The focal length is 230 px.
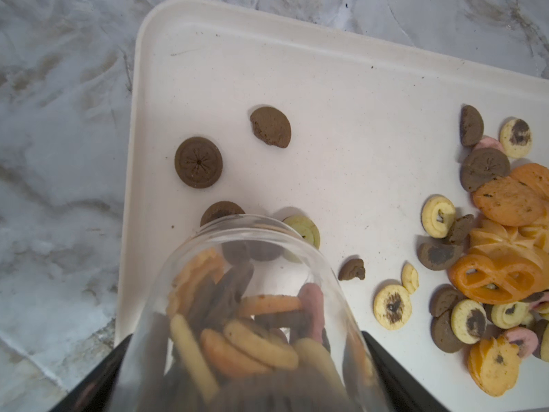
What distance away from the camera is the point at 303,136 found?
0.541 feet

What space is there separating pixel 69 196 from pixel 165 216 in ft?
0.183

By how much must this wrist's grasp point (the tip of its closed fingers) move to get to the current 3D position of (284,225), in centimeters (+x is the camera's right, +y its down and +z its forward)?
(1.6, -4.2, 5.1)

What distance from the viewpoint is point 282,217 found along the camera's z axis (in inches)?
6.18

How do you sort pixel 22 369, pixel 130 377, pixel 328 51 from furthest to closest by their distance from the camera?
1. pixel 328 51
2. pixel 22 369
3. pixel 130 377

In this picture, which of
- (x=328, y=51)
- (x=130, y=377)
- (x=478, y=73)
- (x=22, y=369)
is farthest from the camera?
(x=478, y=73)

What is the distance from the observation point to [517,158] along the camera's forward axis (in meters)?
0.217

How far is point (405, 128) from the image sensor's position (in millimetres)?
190

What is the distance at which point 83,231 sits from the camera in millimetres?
125

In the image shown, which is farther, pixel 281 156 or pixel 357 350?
pixel 281 156

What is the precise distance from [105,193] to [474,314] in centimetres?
27.2

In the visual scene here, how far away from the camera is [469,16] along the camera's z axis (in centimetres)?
21.8

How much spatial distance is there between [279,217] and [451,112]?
0.165 meters

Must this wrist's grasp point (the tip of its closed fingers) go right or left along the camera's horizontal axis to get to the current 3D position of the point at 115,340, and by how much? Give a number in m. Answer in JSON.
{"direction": "left", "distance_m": 0.078}

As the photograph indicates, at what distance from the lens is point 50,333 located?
117 millimetres

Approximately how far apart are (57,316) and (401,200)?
23.9cm

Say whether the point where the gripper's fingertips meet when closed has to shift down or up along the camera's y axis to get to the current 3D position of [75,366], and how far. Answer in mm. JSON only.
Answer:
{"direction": "down", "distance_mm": 33}

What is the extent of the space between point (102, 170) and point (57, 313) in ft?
0.268

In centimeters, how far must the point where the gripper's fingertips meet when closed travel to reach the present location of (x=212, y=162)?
9.9

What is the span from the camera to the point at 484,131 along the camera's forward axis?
8.36 inches

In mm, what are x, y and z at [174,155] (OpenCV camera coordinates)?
(-63, -29, 138)

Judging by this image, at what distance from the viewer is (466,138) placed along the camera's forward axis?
7.91 inches

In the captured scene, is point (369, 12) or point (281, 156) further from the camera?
point (369, 12)

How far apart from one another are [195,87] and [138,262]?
0.107 metres

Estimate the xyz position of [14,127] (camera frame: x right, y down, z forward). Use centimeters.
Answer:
(-14.7, -4.2, 11.8)

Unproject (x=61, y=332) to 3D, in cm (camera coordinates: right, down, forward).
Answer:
(-12.3, 6.8, 11.9)
